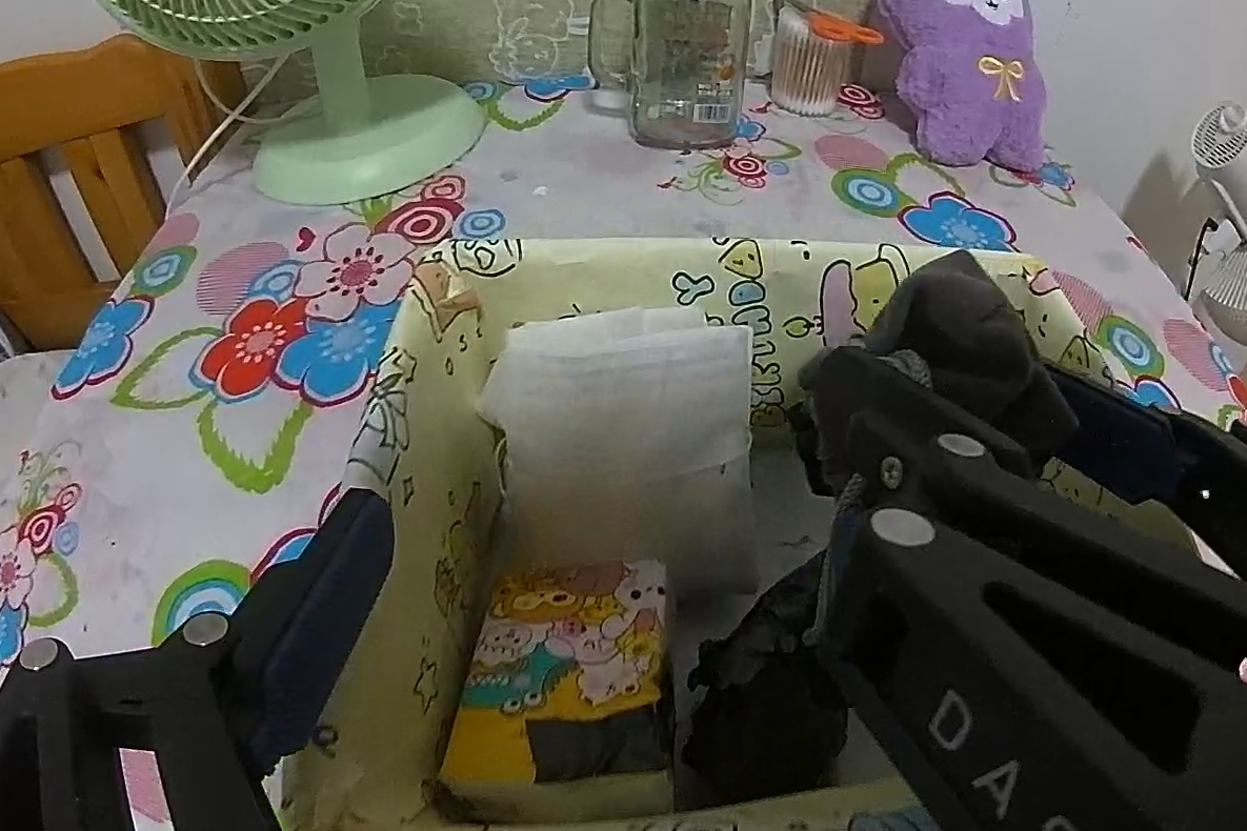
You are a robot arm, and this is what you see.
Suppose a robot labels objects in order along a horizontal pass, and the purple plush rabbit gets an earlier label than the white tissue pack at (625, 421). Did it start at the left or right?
Right

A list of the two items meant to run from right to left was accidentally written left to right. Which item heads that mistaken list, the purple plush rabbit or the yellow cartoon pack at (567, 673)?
The yellow cartoon pack

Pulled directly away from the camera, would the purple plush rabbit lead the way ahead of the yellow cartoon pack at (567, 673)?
Yes

